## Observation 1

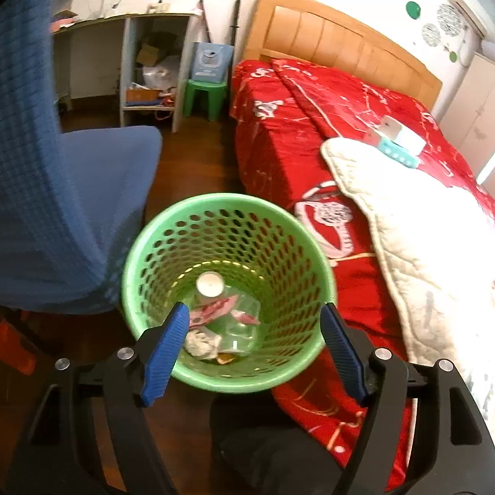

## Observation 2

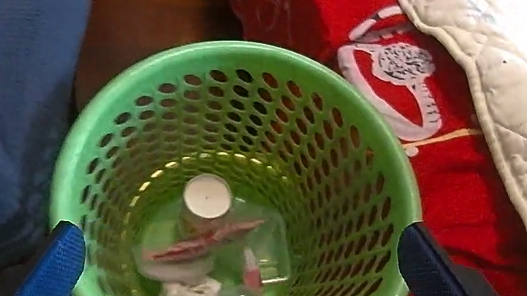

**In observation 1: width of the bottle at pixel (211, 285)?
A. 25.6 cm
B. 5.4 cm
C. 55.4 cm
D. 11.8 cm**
B.

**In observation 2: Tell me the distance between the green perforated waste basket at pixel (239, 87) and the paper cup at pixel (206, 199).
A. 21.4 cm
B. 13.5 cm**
B.

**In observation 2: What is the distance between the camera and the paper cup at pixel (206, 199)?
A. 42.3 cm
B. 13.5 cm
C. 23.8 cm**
A.

